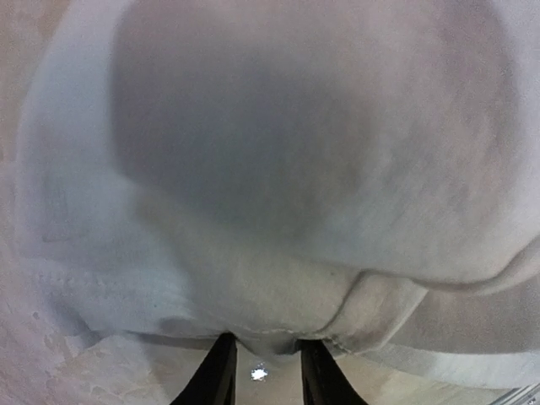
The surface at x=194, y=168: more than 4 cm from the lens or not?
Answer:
yes
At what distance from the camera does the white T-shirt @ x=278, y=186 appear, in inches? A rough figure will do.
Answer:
3 in or so.
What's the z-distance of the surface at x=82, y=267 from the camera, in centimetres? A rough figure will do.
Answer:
About 8 cm.
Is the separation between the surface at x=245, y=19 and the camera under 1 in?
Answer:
no
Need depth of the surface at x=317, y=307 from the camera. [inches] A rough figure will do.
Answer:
Estimated at 3 in.
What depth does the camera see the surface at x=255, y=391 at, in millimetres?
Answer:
Close to 108 mm.
